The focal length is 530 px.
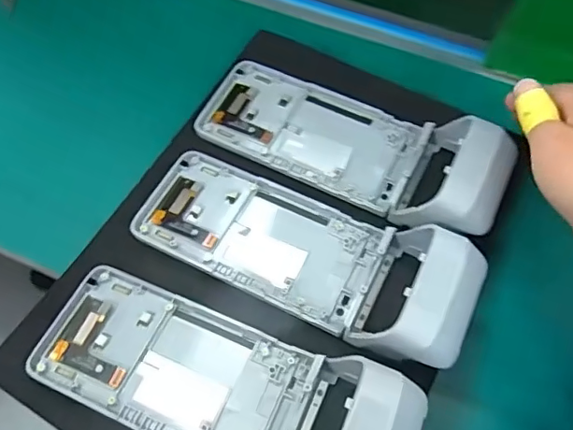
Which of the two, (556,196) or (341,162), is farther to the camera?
(341,162)

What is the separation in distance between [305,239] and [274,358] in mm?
85

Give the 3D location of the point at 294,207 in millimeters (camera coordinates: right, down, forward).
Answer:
(6, -5, 377)

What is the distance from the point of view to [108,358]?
12.64 inches

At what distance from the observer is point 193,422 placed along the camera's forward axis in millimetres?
300

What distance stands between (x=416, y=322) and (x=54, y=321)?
0.222 meters

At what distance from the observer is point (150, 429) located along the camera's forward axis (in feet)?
0.977

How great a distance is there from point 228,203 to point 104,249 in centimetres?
9.2

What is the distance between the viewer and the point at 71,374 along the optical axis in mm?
317

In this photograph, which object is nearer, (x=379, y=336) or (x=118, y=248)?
(x=379, y=336)

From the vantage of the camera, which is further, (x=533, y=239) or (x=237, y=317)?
(x=533, y=239)

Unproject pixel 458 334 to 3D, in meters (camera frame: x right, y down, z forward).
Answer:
(0.096, 0.067, 0.297)

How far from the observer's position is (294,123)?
41.4 cm

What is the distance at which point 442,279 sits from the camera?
301 mm

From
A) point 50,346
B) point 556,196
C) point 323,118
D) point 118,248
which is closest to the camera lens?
point 556,196

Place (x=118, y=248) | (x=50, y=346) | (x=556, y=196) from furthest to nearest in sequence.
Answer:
1. (x=118, y=248)
2. (x=50, y=346)
3. (x=556, y=196)

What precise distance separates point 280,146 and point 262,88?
0.194 feet

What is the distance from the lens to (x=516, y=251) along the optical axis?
0.401 meters

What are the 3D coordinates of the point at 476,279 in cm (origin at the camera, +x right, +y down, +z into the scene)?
(11.2, 3.8, 31.4)

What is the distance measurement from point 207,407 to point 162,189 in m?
0.159

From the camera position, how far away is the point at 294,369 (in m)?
0.317

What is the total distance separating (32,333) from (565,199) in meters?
0.322

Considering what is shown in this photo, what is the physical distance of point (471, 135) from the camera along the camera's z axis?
0.356 m
